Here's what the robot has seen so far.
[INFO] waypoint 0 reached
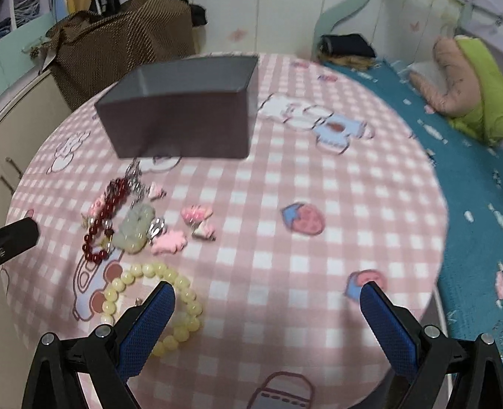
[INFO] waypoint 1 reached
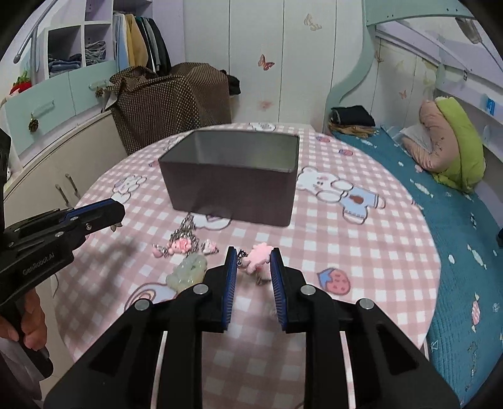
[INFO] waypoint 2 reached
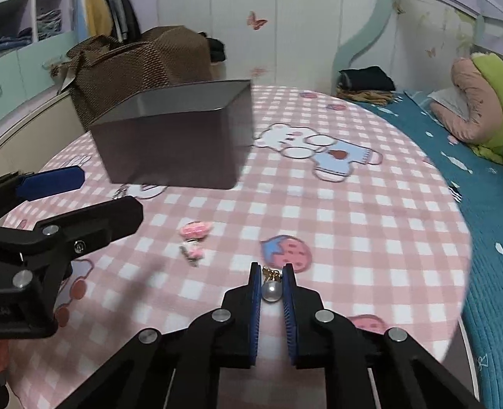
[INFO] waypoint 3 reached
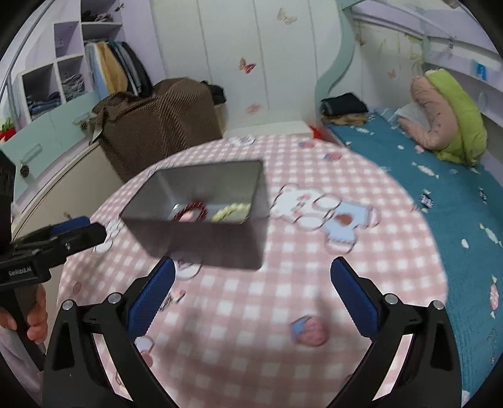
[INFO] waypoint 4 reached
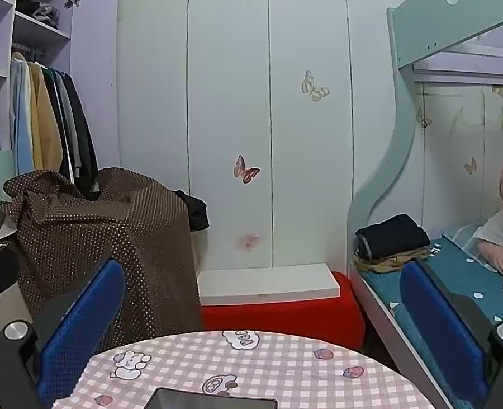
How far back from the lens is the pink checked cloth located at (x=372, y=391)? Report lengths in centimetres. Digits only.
41.1
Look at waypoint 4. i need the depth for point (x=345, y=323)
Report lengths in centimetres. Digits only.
138.7
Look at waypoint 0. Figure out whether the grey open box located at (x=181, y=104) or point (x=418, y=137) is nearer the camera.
grey open box located at (x=181, y=104)
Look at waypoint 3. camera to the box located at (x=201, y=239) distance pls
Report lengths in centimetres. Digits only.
15.7
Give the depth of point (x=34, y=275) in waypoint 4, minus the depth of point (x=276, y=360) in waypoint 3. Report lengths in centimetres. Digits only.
84.5
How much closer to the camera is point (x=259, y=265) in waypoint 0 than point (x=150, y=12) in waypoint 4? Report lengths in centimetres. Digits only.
132.1
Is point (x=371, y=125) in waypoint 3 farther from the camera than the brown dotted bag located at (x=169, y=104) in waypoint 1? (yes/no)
Yes.
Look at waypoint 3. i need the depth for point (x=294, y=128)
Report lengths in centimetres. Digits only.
127.3
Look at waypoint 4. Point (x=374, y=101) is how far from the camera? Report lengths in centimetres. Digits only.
154.5
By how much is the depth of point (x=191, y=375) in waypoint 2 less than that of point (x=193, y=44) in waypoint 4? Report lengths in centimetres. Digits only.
145.2
